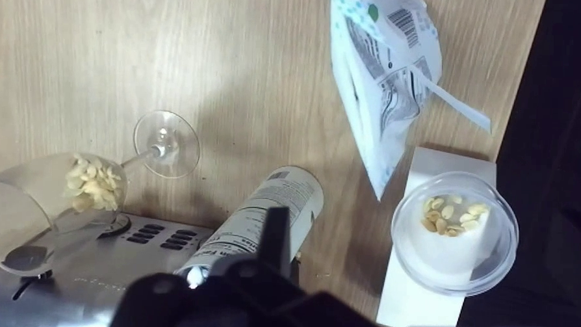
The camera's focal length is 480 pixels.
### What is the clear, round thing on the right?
A clear bowl or plastic container

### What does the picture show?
A wooden table seen from above, with a wine glass on its side holding pale pieces, a silver appliance, a white can, a white and light blue bag, and a clear container on a white box.

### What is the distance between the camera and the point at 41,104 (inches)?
around 23.6 inches

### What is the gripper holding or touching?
Unclear; its dark jaws overlap the white can

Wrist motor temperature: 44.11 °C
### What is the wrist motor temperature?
44.11 °C

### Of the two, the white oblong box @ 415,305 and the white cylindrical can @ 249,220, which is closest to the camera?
the white cylindrical can

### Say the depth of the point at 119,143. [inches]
around 23.0 inches

